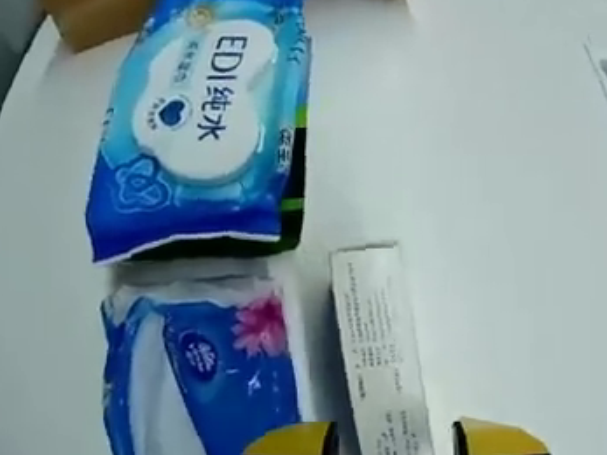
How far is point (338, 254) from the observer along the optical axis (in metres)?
0.135

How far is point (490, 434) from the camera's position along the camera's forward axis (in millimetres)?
81

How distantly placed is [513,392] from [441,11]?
0.294 meters

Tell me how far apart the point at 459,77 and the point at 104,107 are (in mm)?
263

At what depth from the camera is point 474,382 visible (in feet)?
0.566

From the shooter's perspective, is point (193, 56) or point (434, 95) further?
point (434, 95)

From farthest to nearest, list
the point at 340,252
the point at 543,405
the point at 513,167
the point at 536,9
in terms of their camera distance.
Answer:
the point at 536,9
the point at 513,167
the point at 543,405
the point at 340,252

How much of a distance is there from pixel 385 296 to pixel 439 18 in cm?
24.7

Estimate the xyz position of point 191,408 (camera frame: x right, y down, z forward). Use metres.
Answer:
(-0.046, 0.066, 0.124)

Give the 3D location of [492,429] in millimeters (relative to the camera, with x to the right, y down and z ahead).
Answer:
(51, 58, 84)

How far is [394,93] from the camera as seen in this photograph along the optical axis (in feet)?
0.754

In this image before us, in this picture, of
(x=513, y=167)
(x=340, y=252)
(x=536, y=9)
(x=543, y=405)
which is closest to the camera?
(x=340, y=252)

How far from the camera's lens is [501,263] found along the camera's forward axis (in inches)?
7.56

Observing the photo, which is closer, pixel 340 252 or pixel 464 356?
pixel 340 252

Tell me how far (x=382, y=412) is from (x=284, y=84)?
164 millimetres

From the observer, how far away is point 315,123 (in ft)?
0.737

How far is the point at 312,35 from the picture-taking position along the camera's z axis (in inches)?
9.82

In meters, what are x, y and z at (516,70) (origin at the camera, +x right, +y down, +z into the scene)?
(0.158, -0.129, 0.236)

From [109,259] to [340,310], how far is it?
114mm

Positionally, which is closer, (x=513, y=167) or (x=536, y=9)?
(x=513, y=167)

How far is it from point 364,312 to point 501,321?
0.106 metres

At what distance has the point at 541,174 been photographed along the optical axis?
0.683ft

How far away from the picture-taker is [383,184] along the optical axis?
21.0 cm
